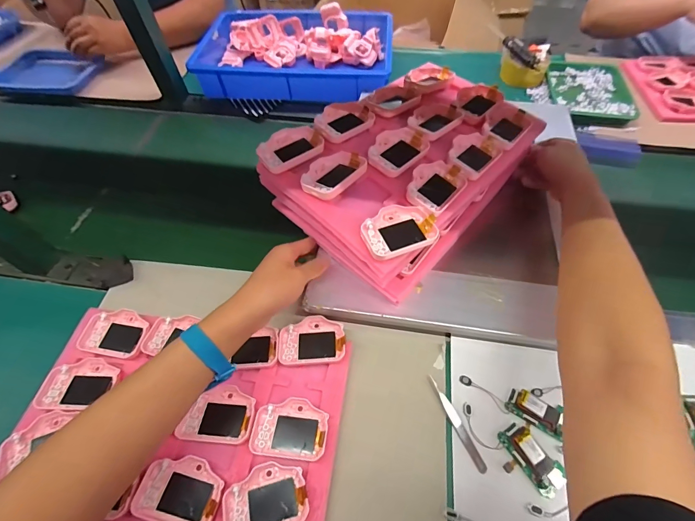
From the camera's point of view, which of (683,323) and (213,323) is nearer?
(213,323)

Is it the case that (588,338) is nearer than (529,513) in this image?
Yes

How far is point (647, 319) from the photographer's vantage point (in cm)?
28.3

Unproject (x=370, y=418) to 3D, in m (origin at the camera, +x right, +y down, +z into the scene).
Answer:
(0.029, 0.192, 0.410)

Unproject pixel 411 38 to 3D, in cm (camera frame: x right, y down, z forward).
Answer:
(27.6, -94.4, 144.8)

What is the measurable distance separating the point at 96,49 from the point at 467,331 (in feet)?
3.251

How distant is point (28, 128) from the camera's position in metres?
0.825

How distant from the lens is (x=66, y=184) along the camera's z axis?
74.0cm

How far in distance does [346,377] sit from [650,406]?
11.67 inches

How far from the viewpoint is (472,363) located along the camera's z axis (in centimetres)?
43.5

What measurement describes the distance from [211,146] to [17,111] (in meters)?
0.469

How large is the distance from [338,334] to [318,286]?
6.9 cm

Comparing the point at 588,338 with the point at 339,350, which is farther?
the point at 339,350

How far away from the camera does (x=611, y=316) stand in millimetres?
299

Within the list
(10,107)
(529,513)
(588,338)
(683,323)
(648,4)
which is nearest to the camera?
(588,338)

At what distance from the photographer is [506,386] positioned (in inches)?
16.45

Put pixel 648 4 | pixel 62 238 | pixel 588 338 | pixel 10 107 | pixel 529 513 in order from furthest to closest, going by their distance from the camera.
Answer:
pixel 10 107 → pixel 648 4 → pixel 62 238 → pixel 529 513 → pixel 588 338

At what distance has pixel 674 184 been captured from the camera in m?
0.613

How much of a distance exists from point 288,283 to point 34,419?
0.327 meters

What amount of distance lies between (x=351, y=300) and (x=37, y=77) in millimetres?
1010

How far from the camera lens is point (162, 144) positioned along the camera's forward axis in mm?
764

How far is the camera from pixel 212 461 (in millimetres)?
385

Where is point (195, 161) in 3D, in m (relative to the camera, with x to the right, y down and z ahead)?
(-0.328, -0.215, 0.757)
